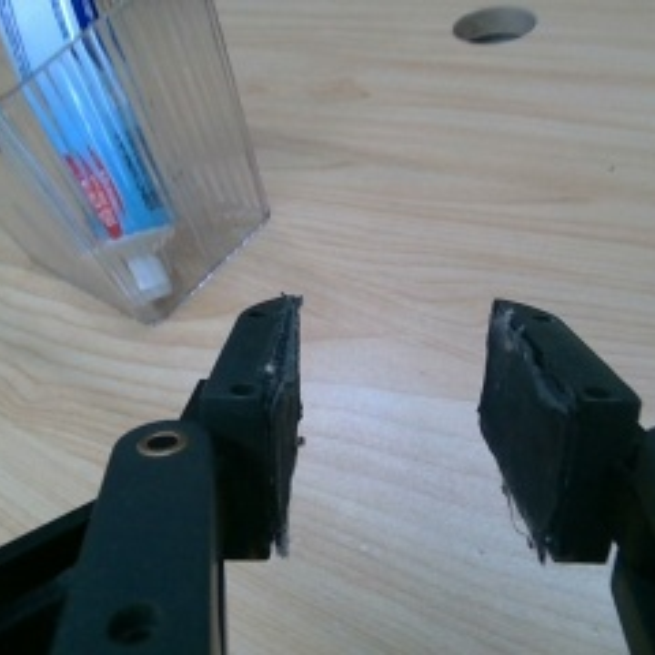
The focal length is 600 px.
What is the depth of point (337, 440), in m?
0.197
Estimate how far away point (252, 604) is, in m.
0.168
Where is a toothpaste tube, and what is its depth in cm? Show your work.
Position in the image: (88, 121)
Edge pixels: (62, 155), (134, 124)
Apparent size = sqrt((134 - 62)**2 + (155 - 124)**2) = 78 px
Actual size ~ 2.6 cm
Depth = focal length * actual size / apparent size = 600 * 2.6 / 78 = 20.0 cm
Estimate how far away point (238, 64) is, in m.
0.391
